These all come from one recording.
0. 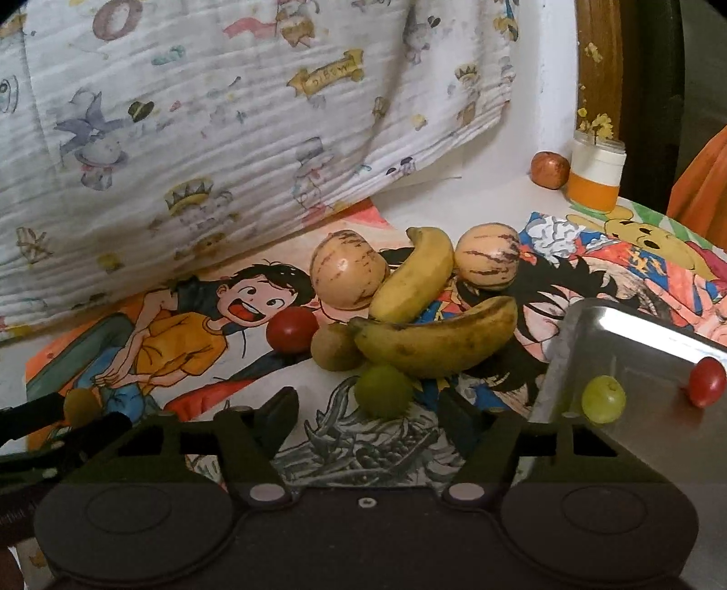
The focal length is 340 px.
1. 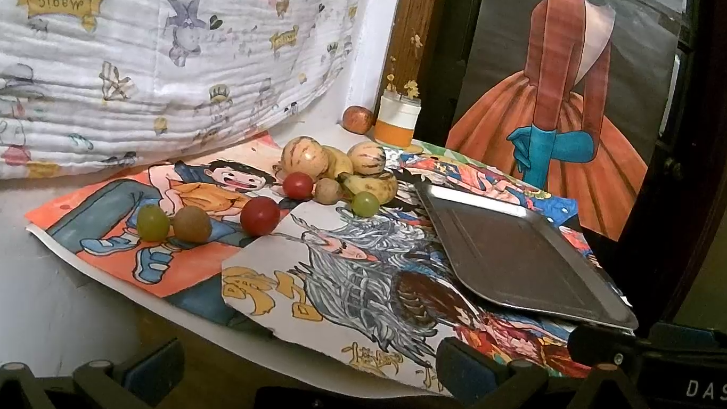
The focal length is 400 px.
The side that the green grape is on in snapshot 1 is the left.
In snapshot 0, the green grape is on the right.
